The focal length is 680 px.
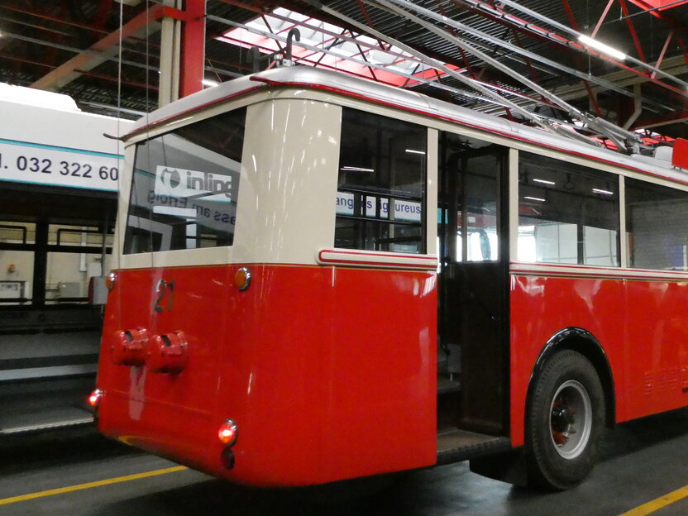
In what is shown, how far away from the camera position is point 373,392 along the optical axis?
3967 millimetres

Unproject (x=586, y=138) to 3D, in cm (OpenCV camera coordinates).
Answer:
(222, -109, 604)

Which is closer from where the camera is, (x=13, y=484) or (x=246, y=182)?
(x=246, y=182)

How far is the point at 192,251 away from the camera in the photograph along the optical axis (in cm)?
426

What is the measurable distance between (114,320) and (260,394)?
178 centimetres

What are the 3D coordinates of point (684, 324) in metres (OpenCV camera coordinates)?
(3.41, 0.67, 6.62)

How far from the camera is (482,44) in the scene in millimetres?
13716

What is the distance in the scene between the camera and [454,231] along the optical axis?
210 inches

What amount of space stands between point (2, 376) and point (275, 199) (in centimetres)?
536

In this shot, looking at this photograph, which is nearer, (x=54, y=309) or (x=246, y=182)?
(x=246, y=182)

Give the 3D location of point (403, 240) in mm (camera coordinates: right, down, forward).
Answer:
(378, -112, 4260)

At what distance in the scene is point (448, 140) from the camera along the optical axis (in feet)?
16.3

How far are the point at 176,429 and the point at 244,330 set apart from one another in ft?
2.85

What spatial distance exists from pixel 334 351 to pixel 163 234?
1575 millimetres

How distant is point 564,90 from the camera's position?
16.3 m

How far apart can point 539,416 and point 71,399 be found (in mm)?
4908

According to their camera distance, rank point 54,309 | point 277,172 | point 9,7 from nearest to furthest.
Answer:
point 277,172
point 54,309
point 9,7

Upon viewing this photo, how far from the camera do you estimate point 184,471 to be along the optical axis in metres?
6.10

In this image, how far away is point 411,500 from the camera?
5.17m

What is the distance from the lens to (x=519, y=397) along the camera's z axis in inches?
193

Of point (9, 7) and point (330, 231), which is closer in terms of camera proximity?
point (330, 231)

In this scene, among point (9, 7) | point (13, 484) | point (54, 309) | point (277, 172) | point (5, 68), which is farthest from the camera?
point (5, 68)

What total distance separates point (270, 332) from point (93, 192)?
3593 millimetres
